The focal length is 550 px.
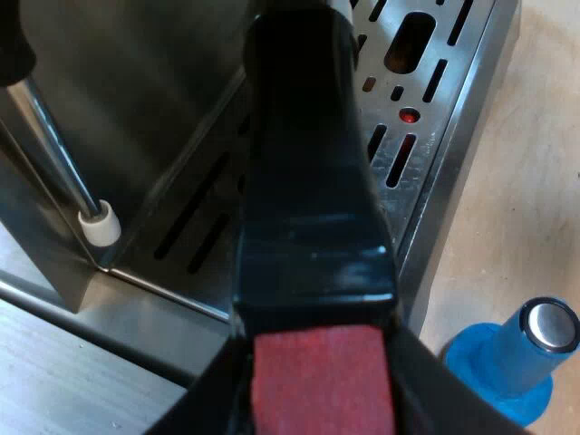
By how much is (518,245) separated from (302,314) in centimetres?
26.2

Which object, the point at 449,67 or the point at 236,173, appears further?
the point at 449,67

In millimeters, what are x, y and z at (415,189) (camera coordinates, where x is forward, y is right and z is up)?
(266, 57, 20)

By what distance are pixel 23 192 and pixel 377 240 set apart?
0.144 meters

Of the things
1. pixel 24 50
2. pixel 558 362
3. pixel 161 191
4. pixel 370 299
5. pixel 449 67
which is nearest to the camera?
pixel 370 299

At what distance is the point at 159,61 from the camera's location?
22.8 centimetres

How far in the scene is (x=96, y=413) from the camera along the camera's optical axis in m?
0.204

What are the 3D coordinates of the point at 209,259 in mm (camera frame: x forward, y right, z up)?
(241, -38, -12)

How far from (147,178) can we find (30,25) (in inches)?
3.94

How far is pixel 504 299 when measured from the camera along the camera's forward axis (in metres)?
0.295

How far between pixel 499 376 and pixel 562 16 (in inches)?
12.90

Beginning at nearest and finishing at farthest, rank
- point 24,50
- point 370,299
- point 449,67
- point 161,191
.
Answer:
point 370,299, point 24,50, point 161,191, point 449,67

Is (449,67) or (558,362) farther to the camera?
(449,67)

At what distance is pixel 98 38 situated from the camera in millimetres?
189

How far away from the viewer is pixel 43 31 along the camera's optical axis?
0.164 m

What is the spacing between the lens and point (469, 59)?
1.041ft

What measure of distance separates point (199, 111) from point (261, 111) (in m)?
0.176

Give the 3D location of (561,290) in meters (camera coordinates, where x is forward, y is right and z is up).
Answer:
(0.300, 0.143, -0.032)

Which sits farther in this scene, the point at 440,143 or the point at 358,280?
the point at 440,143

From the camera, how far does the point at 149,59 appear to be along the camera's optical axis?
22.0cm

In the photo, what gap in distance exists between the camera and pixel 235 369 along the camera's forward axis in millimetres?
91

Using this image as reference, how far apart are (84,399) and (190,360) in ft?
0.133

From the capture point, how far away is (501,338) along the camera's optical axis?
235 mm
